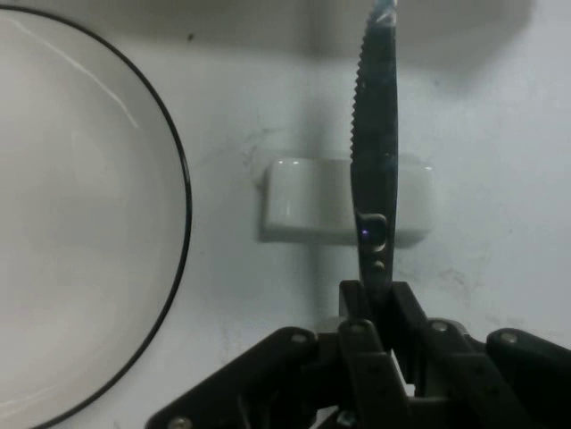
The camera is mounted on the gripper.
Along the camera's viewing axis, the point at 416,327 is 14.1 centimeters out.
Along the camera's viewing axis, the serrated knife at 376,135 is 17.0 centimeters out.
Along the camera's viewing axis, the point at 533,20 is 25.4 centimeters out.
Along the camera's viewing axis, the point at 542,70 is 25.0 centimeters out.
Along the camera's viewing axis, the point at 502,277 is 23.7 centimeters out.
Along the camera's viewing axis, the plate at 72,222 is 23.9 centimeters out.
